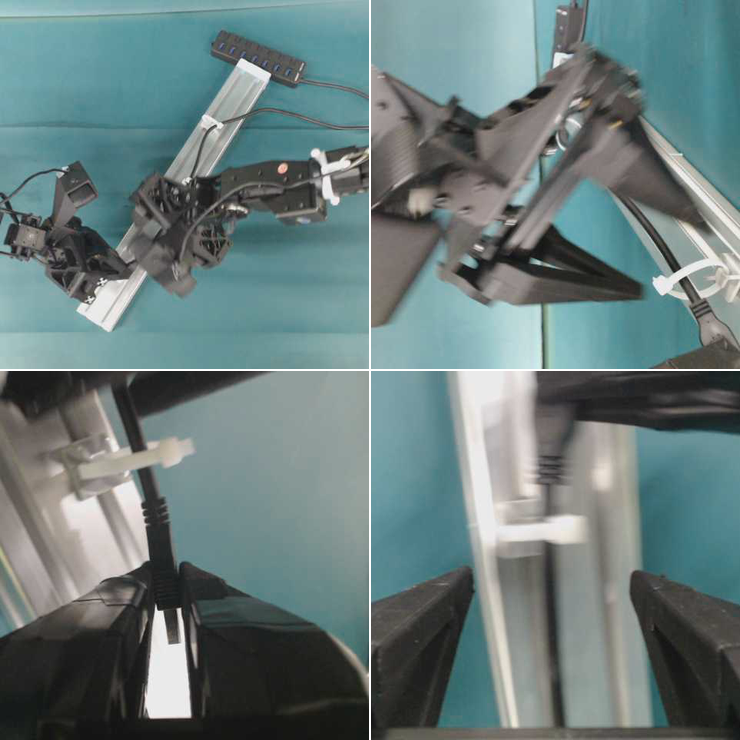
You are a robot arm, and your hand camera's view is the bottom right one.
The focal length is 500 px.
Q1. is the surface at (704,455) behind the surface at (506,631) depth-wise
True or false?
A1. True.

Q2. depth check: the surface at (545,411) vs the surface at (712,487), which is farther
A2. Between the surface at (545,411) and the surface at (712,487), the greater distance from the camera belongs to the surface at (712,487).

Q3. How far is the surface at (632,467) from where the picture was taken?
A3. Relative to the camera, the surface at (632,467) sits at a depth of 9.0 in.

